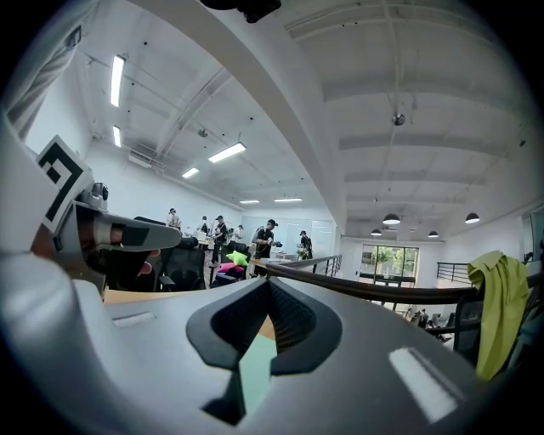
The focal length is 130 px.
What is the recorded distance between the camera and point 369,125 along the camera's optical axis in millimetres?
1977

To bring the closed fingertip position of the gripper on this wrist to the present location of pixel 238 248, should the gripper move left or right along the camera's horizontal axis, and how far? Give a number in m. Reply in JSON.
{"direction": "left", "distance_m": 0.581}

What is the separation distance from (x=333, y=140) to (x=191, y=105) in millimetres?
3226

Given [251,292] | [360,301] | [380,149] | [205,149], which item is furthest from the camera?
[205,149]

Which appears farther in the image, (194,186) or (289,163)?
(194,186)

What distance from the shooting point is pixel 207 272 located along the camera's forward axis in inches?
120.00

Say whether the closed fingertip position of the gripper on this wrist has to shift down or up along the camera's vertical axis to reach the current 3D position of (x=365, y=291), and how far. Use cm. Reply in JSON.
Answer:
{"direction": "down", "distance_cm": 34.3}

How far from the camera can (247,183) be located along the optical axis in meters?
5.798

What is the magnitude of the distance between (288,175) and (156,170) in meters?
5.065

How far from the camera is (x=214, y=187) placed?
5751 millimetres

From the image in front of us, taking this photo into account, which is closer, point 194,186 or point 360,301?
point 360,301

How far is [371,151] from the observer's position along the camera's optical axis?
8.510 ft

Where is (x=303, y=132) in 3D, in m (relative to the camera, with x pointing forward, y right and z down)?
(1.051, 0.299, -0.750)

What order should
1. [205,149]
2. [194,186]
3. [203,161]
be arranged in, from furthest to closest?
[194,186] → [203,161] → [205,149]

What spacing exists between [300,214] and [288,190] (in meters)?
1.215

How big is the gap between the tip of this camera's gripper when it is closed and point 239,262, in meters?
1.968

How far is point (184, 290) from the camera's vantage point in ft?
3.569

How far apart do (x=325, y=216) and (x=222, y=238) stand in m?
4.131

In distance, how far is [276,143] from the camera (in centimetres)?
318.8

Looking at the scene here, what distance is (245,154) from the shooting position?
12.435 ft

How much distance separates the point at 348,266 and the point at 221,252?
6718mm

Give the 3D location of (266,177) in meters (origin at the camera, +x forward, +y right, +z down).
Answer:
(4.932, -0.195, -1.457)

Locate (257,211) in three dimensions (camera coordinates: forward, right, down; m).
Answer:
(6.802, -0.765, -0.115)

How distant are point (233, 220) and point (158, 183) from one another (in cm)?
376.9

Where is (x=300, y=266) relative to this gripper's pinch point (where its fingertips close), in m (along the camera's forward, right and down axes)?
(1.175, 0.313, 0.499)

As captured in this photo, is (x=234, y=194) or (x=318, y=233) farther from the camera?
(x=234, y=194)

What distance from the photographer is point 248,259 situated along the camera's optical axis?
214.8cm
